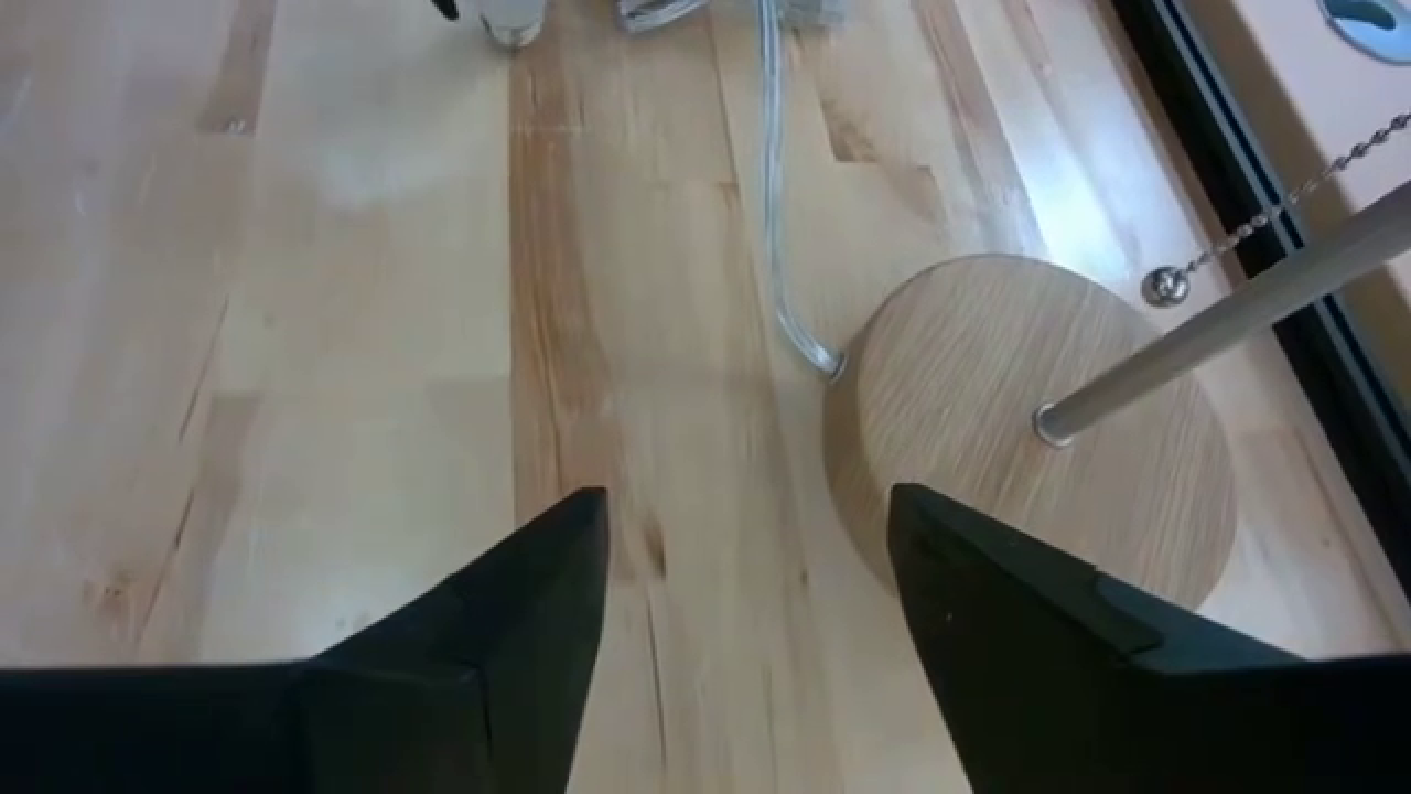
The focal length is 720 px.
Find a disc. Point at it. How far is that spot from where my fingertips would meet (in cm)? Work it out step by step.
Where the fingertips would meet: at (771, 514), depth ≈ 10.9 cm
Disc: at (1026, 442), depth ≈ 23.4 cm
Ahead = object depth - fingertip depth = 23.4 - 10.9 = 12.5 cm
Right of the fingertips ≈ 9.5 cm
Down from the fingertips ≈ -0.2 cm
Total distance = √(ahead² + right² + down²) = √(12.5² + 9.5² + (-0.2)²) = 15.7 cm
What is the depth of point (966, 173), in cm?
32.5
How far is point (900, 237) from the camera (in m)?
0.302
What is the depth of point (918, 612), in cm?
9.7
